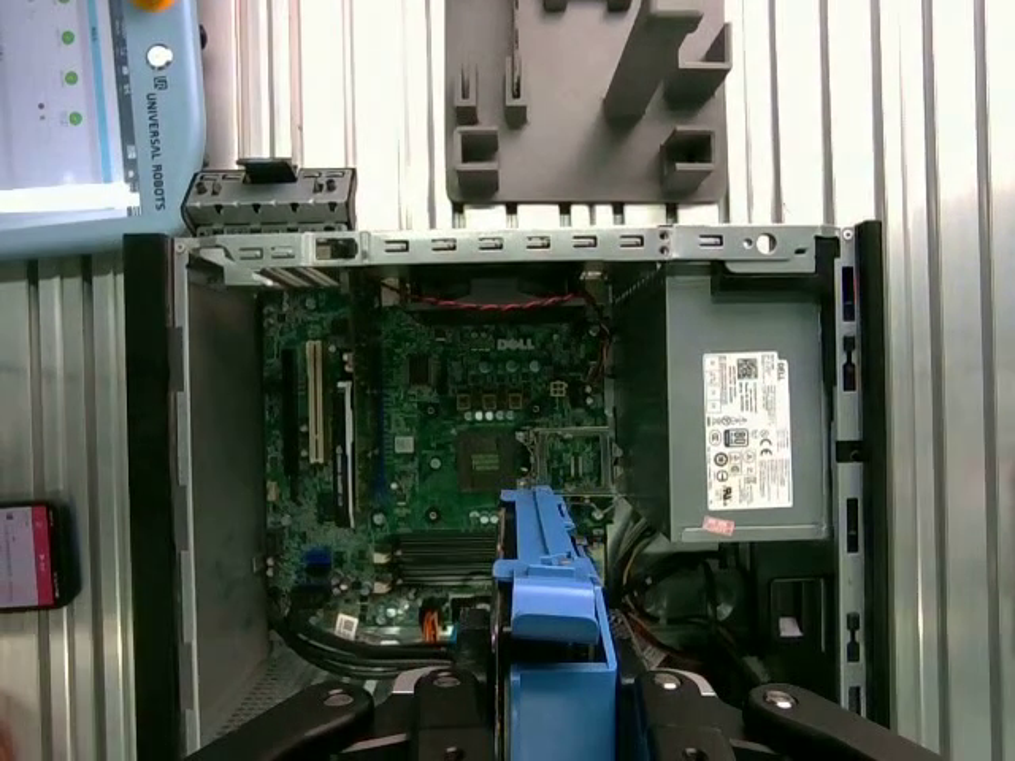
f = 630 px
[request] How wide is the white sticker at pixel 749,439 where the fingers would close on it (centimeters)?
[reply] 4.2 cm
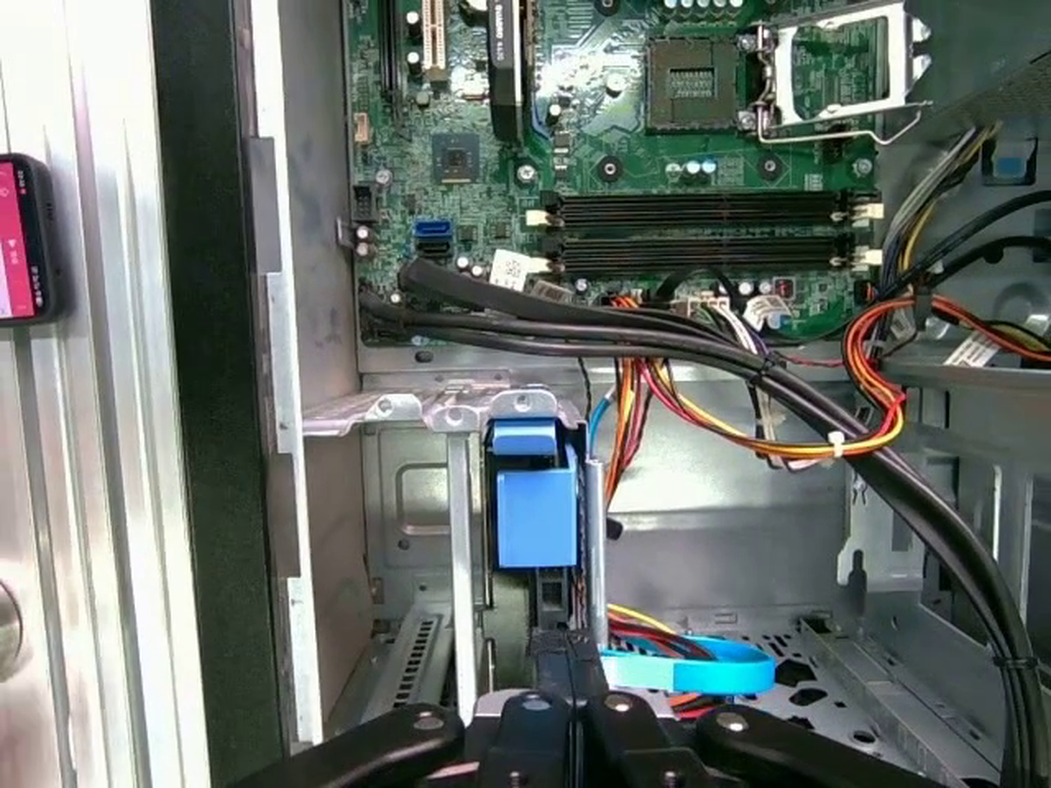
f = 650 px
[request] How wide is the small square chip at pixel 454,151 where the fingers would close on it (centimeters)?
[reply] 2.1 cm
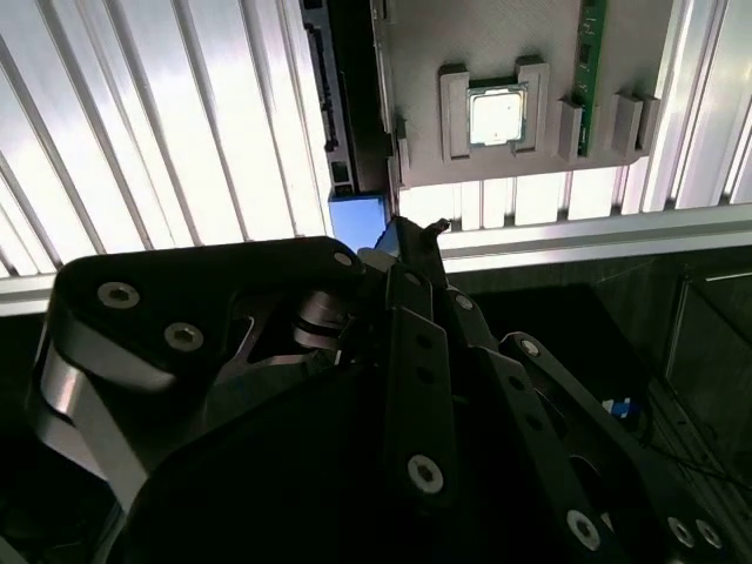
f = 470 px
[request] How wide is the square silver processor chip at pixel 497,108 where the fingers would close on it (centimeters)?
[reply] 3.4 cm
